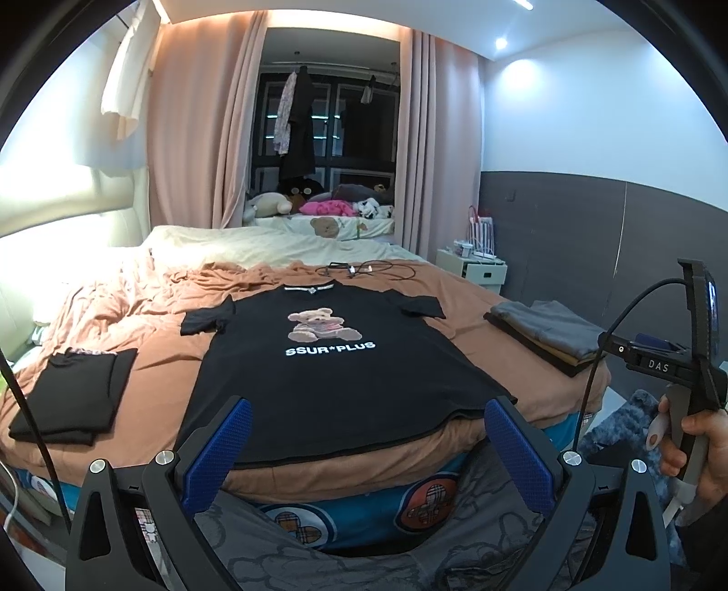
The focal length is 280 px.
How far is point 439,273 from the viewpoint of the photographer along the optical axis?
113.6cm

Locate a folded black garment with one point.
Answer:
[68,400]

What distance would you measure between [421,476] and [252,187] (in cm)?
276.7

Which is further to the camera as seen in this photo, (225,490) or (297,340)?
(297,340)

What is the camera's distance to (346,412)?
416 millimetres

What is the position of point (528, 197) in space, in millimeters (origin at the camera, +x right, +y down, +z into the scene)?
(1138, -830, 1591)

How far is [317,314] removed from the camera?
78.8 centimetres

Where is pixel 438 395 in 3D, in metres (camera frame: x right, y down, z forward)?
(0.124, 0.137, 0.457)

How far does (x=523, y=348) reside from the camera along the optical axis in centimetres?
64.1

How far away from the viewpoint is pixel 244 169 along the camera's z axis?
1.490 m

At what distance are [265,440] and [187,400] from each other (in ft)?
0.615

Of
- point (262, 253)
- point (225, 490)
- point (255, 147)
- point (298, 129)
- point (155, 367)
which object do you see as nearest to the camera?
point (225, 490)

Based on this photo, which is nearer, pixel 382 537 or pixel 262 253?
pixel 382 537

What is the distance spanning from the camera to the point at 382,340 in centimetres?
64.7

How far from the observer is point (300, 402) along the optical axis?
16.88 inches

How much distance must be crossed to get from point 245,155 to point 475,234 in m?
1.732

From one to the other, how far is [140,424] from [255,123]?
2.858 metres

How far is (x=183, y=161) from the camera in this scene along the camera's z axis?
52.68 inches

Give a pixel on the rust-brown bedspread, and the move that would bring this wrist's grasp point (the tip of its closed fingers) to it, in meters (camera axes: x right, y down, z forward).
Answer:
(164, 359), offset (-0.440, 0.062, 0.361)
